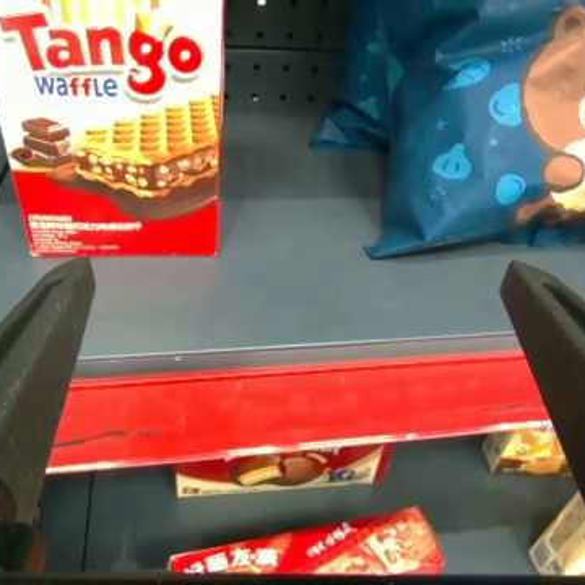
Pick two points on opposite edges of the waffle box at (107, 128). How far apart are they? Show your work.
Actual span ~ 9.7 cm
Opposite edges: (0, 128), (221, 128)
Apparent span = 221 - 0 = 221 px
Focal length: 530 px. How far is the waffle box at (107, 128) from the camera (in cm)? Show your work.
Distance from the camera = focal length * actual span / apparent span = 530 * 9.7 / 221 = 23.3 cm
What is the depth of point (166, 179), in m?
0.249
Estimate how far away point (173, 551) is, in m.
0.551
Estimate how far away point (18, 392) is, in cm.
8.1
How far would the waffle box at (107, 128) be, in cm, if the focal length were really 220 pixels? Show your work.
Distance from the camera = focal length * actual span / apparent span = 220 * 9.7 / 221 = 9.7 cm
